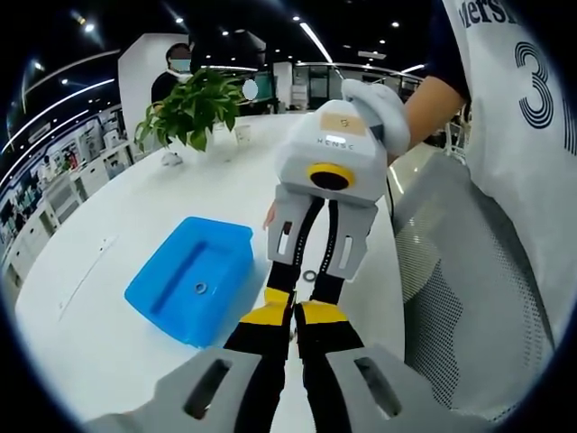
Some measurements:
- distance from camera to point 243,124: 123 centimetres
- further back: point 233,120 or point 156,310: point 233,120
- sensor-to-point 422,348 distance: 16 centimetres
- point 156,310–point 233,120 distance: 62 centimetres
